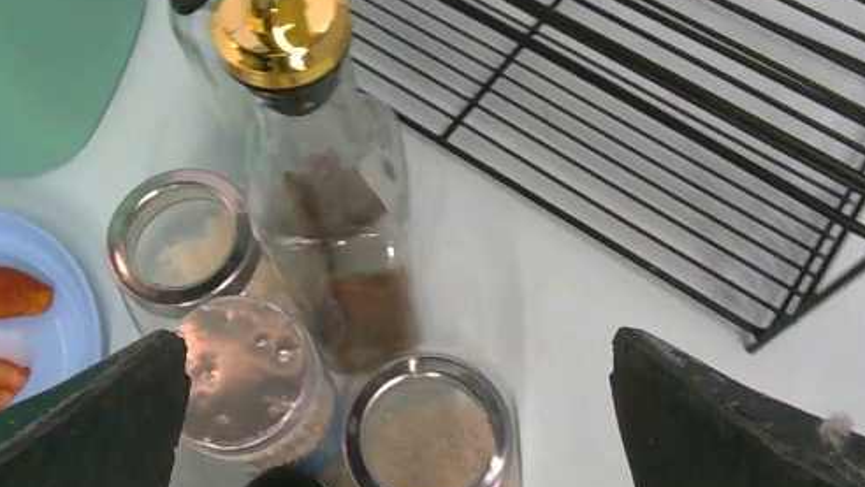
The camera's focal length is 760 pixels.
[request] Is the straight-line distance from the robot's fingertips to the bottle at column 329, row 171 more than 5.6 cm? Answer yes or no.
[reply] yes
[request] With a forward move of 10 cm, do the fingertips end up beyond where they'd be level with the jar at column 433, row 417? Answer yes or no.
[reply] yes
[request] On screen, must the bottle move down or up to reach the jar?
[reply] down
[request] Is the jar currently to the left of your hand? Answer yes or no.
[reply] no
